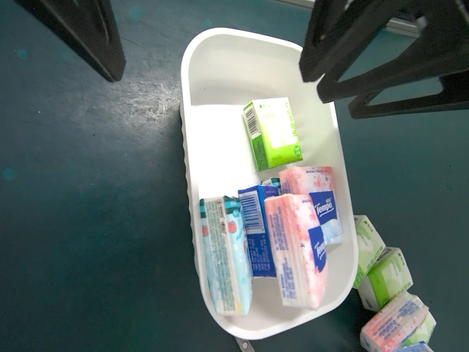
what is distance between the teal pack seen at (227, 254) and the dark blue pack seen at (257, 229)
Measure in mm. 50 mm.
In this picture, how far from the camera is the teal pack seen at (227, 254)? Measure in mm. 137 mm.
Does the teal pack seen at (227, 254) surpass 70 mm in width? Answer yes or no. No.
